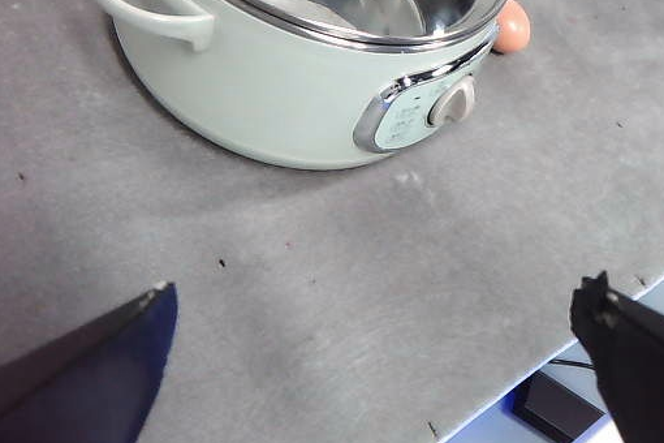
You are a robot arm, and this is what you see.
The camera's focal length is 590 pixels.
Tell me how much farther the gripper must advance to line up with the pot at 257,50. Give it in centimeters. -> around 19.2cm
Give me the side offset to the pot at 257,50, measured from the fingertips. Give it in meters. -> 0.062m to the left
